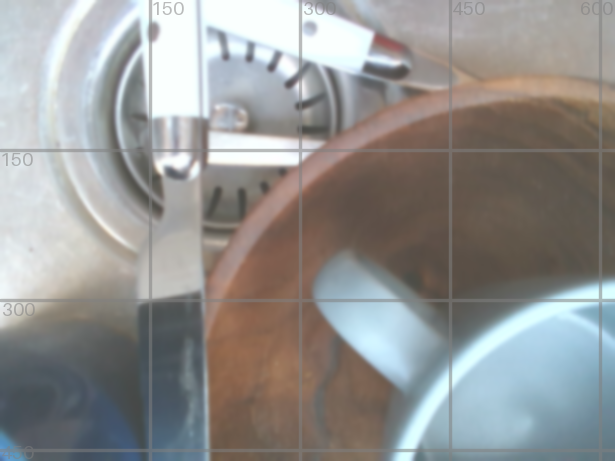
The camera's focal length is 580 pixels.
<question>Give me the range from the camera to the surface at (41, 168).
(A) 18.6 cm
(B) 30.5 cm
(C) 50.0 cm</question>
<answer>A</answer>
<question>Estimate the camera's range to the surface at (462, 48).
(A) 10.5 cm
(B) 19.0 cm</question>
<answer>B</answer>
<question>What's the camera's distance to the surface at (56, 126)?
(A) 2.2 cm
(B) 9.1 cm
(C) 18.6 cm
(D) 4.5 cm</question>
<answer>C</answer>
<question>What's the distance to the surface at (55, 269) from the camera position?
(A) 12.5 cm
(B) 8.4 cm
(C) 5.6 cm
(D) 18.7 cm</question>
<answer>D</answer>
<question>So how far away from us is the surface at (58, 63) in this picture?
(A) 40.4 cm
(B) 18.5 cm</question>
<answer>B</answer>
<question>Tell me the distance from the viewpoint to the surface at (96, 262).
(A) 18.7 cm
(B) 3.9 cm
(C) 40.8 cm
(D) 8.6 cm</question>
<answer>A</answer>
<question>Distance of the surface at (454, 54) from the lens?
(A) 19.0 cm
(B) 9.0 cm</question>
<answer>A</answer>
